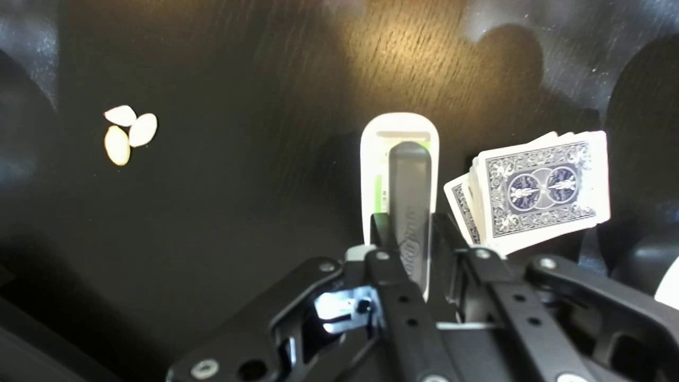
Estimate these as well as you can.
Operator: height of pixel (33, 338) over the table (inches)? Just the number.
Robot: 1.5
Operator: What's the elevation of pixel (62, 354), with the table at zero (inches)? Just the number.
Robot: 1.4
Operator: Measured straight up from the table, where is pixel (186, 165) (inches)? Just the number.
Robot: 0.0
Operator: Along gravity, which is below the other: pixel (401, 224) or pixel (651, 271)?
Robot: pixel (651, 271)
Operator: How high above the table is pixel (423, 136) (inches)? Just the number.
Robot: 3.2
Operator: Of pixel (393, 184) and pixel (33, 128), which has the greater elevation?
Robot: pixel (393, 184)
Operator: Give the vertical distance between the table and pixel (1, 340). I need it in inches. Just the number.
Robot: 1.7
